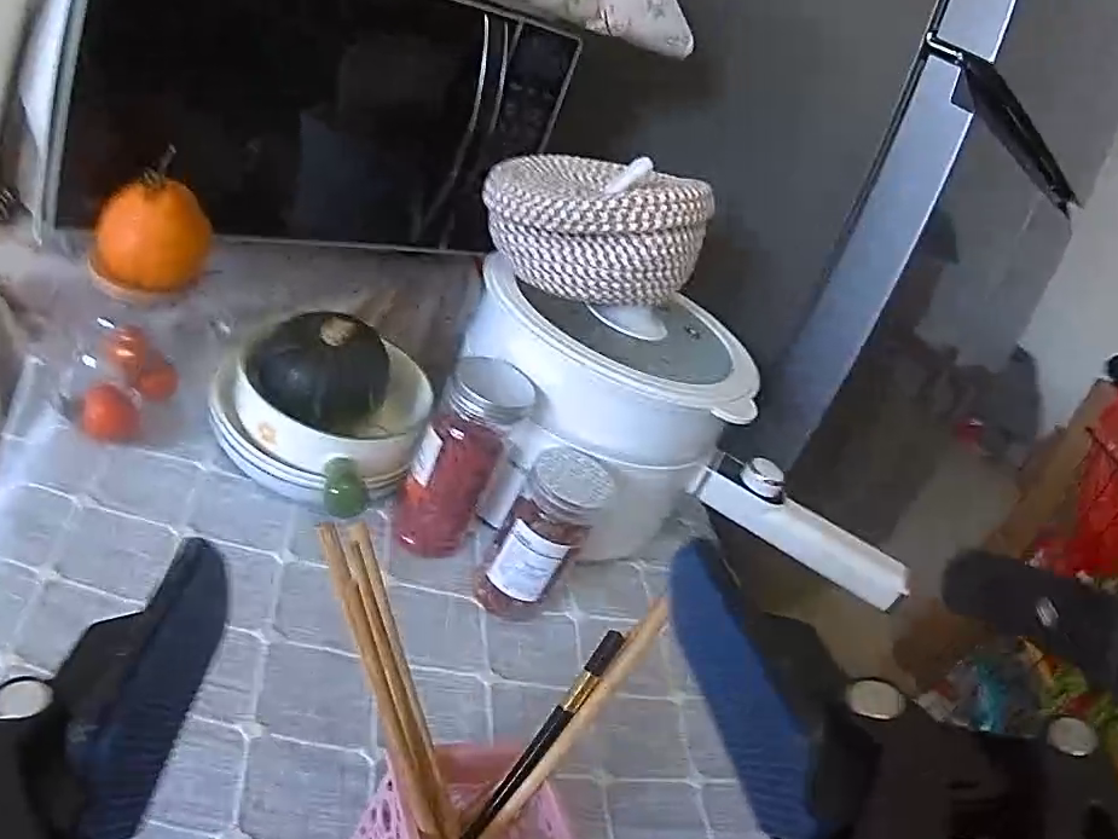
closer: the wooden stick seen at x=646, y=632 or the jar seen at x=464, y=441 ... The wooden stick
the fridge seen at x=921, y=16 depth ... 541 mm
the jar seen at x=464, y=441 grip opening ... 54 mm
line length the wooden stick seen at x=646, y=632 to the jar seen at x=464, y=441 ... 214 mm
